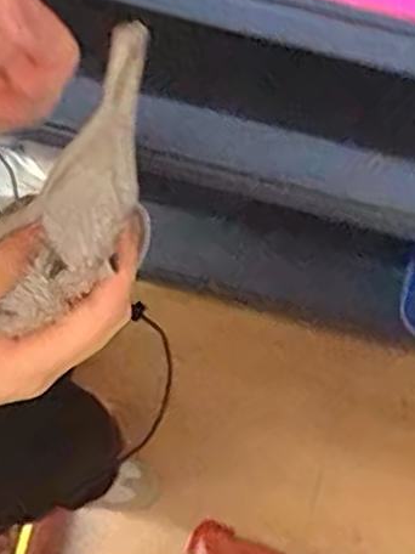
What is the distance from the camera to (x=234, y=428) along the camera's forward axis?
1.419 m

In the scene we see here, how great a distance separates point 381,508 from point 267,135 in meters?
0.754

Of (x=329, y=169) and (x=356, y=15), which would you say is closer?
(x=356, y=15)

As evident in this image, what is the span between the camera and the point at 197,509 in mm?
1381

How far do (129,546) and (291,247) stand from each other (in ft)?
1.959

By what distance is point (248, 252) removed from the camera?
51.78 inches

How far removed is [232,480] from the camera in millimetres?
1391

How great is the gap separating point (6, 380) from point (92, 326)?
37 millimetres

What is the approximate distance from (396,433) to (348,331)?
0.238 m

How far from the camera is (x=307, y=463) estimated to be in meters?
1.385

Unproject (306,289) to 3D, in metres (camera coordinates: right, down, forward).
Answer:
(0.172, 0.021, 1.306)

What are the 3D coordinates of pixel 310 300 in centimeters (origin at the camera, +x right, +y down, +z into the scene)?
(17.8, 4.0, 130.6)

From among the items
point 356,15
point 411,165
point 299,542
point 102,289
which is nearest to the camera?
point 102,289

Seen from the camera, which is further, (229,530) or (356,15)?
(229,530)

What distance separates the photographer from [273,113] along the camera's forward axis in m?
1.017

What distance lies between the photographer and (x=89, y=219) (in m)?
0.265

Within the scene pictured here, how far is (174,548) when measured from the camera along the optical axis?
1351 millimetres

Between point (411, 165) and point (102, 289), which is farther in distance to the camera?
point (411, 165)

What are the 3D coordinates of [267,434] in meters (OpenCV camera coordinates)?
(0.111, 0.289, 1.410)

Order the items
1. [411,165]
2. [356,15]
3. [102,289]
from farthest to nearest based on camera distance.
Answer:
1. [411,165]
2. [356,15]
3. [102,289]

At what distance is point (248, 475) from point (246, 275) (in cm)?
36.7

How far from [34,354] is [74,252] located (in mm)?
43

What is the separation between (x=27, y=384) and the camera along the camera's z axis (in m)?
0.283
